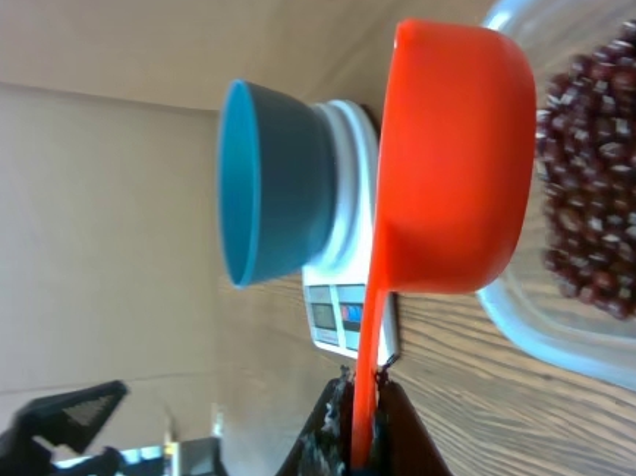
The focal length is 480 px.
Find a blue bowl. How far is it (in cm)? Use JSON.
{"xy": [274, 139], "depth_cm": 32.2}
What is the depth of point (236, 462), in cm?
93.2
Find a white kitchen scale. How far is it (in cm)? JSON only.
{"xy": [337, 268], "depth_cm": 40.1}
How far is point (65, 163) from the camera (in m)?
1.00
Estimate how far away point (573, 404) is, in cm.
21.5
